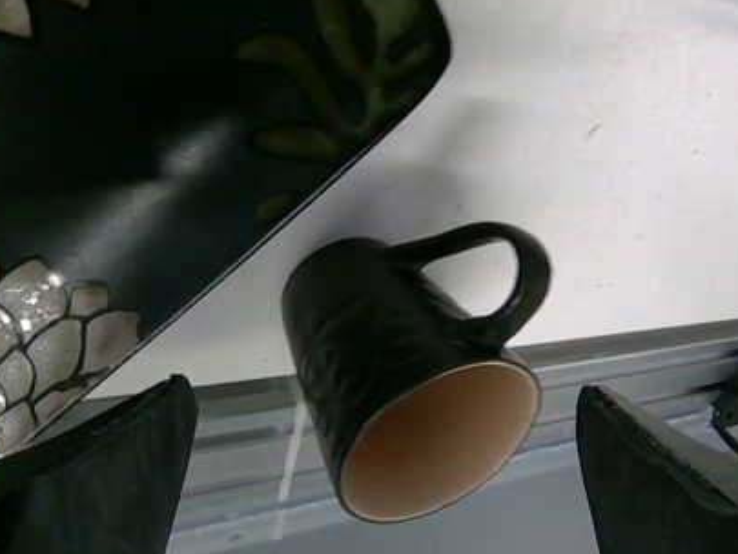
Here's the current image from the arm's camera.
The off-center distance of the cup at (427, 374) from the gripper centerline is 1.0 centimetres right.
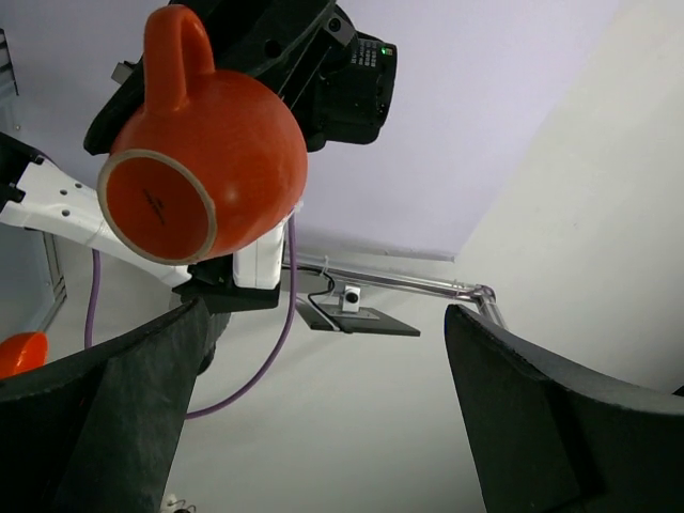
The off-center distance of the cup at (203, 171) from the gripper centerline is 3.3 centimetres left.
